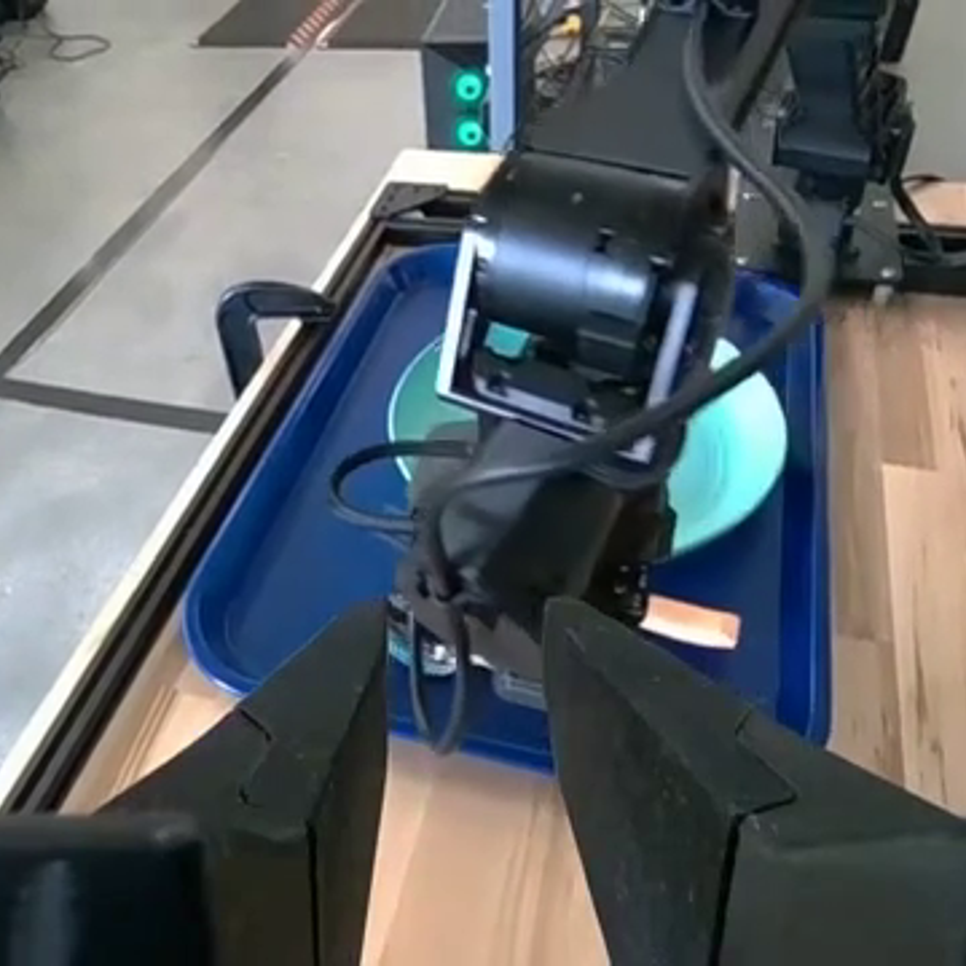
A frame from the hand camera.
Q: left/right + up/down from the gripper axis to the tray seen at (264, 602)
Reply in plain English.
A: You'd move 0.093 m left and 0.191 m down.
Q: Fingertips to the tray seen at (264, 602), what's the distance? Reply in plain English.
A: approx 0.436 m
